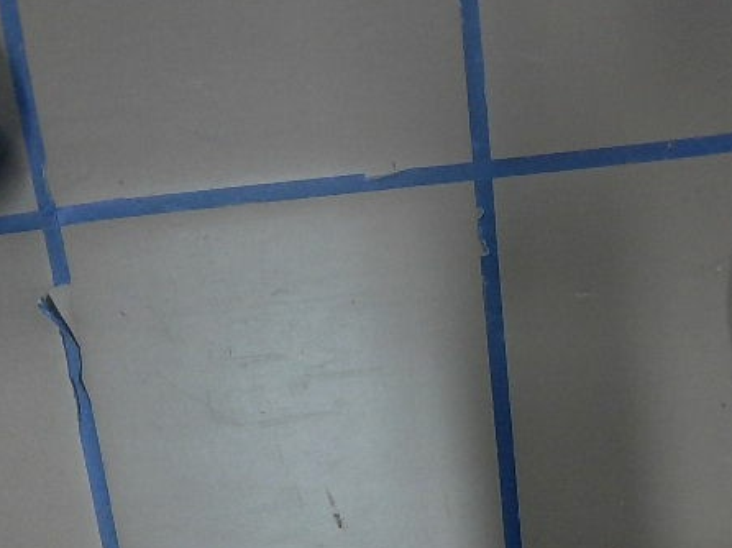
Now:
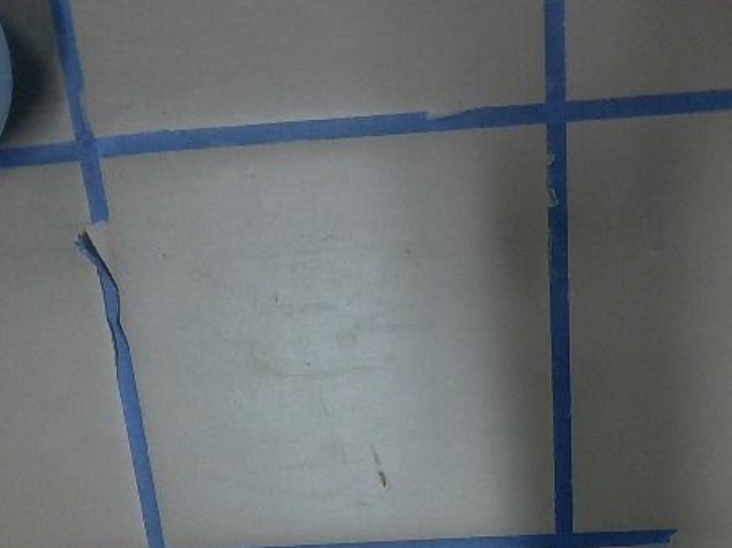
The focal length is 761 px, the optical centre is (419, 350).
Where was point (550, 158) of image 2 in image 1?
[480, 211]
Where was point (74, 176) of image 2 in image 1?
[37, 243]
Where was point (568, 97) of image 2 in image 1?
[492, 156]
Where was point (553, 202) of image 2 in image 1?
[485, 251]
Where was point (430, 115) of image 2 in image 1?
[367, 176]
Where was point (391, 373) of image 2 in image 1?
[342, 417]
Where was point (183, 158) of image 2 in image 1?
[139, 223]
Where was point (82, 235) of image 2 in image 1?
[45, 298]
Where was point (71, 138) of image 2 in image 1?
[34, 208]
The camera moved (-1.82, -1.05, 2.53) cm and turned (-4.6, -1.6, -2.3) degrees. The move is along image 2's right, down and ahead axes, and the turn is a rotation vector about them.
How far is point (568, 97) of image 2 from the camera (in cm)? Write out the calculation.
Same point in image 1: (492, 156)
Lens distortion: small
With the camera's turn undone = (492, 156) rotated by (4.6, 1.6, 2.3) degrees = (525, 92)
Disparity in x = 525 - 568 = -43 px
Pixels from centre = 525 - 419 = 106 px
Depth = (focal length · move right - pixels from centre · move ahead) / disparity = (761 · (-1.82) - 106 · 2.53) / (-43) = (-1385.02 - 268.18) / (-43) = -1653.2 / (-43) = 38.4 cm
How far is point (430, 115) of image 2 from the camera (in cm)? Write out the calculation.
Same point in image 1: (367, 176)
Lens distortion: small
With the camera's turn undone = (367, 176) rotated by (4.6, 1.6, 2.3) degrees = (396, 109)
Disparity in x = 396 - 430 = -34 px
Pixels from centre = 396 - 419 = -23 px
Depth = (focal length · move right - pixels from centre · move ahead) / disparity = (761 · (-1.82) - (-23) · 2.53) / (-34) = (-1385.02 - (-58.19)) / (-34) = -1326.83 / (-34) = 39.0 cm
